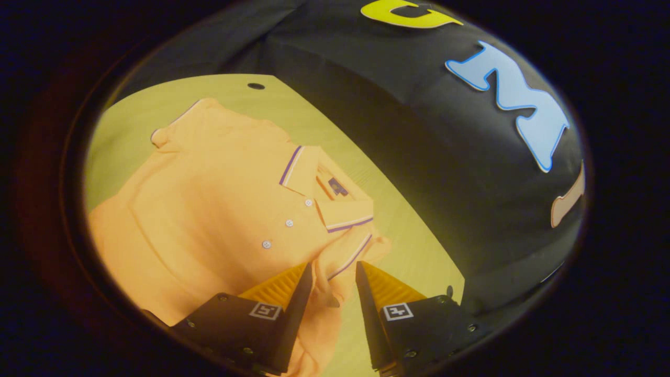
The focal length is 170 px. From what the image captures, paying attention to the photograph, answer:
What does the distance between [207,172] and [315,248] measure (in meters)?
0.17

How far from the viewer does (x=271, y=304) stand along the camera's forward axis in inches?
2.61

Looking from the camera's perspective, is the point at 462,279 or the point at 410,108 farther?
the point at 462,279

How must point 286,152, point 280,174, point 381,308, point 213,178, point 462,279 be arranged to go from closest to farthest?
1. point 381,308
2. point 213,178
3. point 280,174
4. point 286,152
5. point 462,279

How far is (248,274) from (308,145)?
10.66 inches

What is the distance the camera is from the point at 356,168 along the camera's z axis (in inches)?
14.34

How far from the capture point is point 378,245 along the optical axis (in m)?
0.23

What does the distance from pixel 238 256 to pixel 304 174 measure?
155 millimetres

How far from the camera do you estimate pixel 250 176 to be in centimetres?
18.7

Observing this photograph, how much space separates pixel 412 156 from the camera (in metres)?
0.38

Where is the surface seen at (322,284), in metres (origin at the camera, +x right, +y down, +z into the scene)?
(-0.014, 0.104, 0.145)

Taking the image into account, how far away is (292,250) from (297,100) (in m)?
0.47

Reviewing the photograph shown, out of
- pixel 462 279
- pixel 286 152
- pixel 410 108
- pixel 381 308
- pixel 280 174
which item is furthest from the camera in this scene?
pixel 462 279

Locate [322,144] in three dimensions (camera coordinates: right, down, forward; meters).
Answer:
(-0.029, -0.117, 0.346)

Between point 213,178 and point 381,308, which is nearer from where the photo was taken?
point 381,308

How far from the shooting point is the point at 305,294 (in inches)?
4.03

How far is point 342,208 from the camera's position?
0.819 ft

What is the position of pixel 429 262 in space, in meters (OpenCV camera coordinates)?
(0.221, 0.186, 0.323)

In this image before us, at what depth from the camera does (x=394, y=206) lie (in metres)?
0.37

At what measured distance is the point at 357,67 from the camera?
335mm

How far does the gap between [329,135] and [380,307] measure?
39.7 cm

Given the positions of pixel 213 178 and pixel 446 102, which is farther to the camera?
pixel 446 102

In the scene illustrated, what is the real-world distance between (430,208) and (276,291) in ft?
1.46
